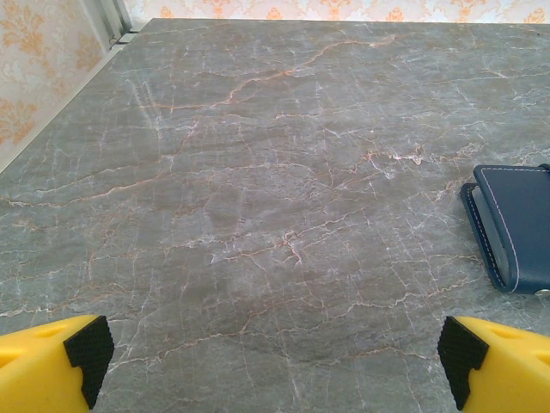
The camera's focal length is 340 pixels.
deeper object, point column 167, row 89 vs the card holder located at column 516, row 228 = point column 167, row 89
